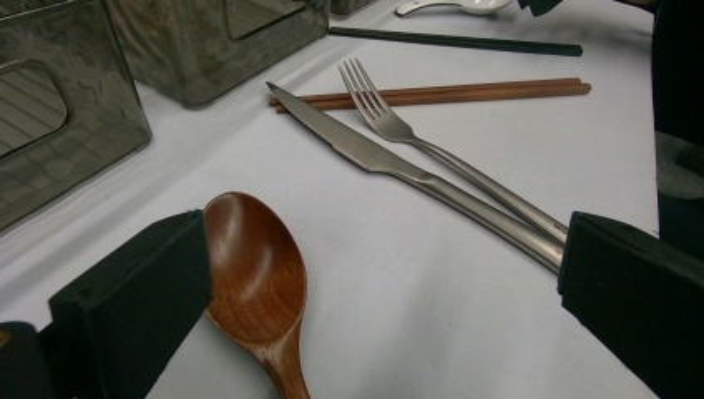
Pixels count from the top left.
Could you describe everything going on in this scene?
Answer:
Several utensils are spread out on a white surface, including a wooden spoon, a metal knife and fork, and some chopsticks. Clear grey-tinted containers stand at the upper left, and part of a white spoon shows at the top. The dark jaws of a gripper reach in from both sides.
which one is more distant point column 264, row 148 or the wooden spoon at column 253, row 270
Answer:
Point column 264, row 148 sits farther back.
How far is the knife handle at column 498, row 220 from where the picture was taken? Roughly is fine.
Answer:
Depth: 184 mm.
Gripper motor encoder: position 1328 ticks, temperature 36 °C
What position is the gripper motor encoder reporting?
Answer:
1328 ticks
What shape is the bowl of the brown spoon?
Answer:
It is a rounded oval.
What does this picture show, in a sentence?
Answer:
It shows a gripper's view of assorted eating utensils lying on a white surface beside some see-through bins.
